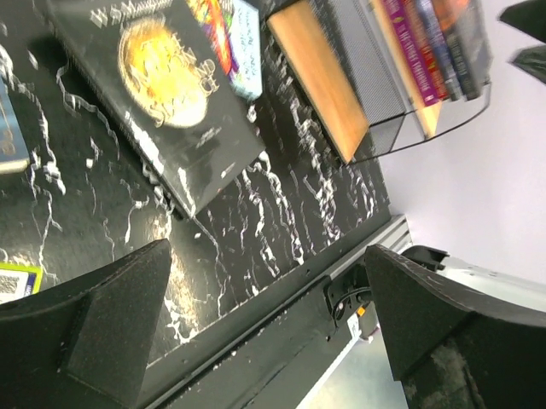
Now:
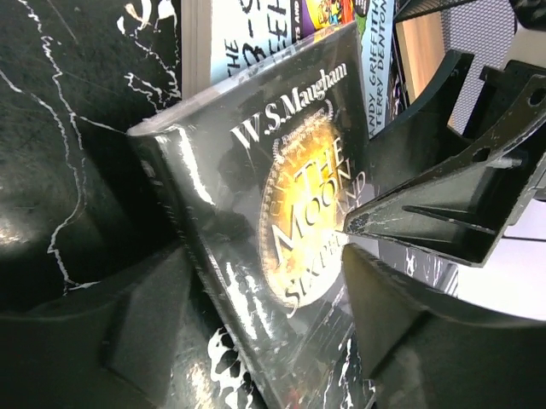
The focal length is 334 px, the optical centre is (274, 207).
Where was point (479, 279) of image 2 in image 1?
[424, 222]
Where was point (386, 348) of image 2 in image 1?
on the gripper
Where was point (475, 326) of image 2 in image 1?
on the gripper
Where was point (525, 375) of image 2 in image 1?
on the gripper
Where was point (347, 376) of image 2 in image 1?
[264, 233]
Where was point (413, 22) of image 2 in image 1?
[283, 18]
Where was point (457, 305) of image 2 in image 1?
on the gripper
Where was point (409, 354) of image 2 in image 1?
on the gripper
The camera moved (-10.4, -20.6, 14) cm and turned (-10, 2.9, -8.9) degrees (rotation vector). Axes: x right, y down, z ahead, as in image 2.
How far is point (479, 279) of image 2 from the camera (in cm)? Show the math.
In image 1: (424, 222)
Lens distortion: small
Without the rotation = (424, 222) rotated by (10, -2.9, 8.9) degrees = (405, 185)
Disparity in y = 185 - 279 = -94 px
Pixels from centre = 185 - 207 = -22 px
Depth = (focal length × move down - pixels from centre × move ahead) / disparity = (334 × (-20.6) - (-22) × 14) / (-94) = (-6880.4 - (-308)) / (-94) = -6572.4 / (-94) = 69.9 cm
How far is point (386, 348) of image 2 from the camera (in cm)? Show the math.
In image 1: it moves with the camera, so can't triangulate
Depth by eye ≈ 9.9 cm
